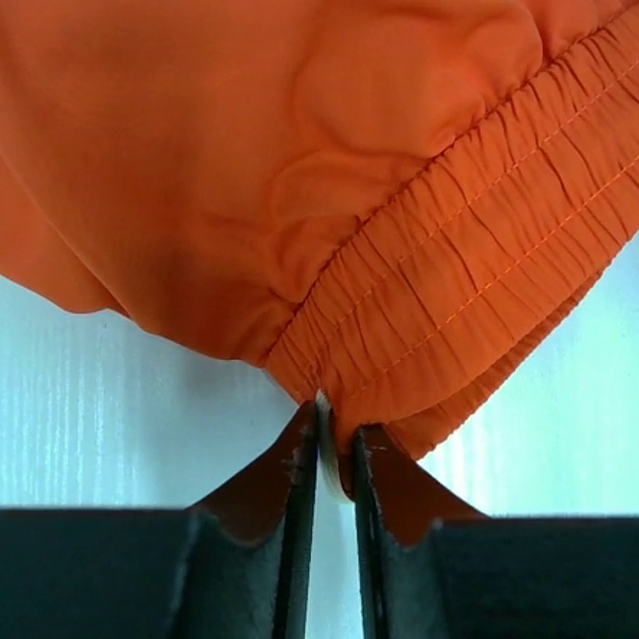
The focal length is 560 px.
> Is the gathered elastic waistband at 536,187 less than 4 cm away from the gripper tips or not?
Nope
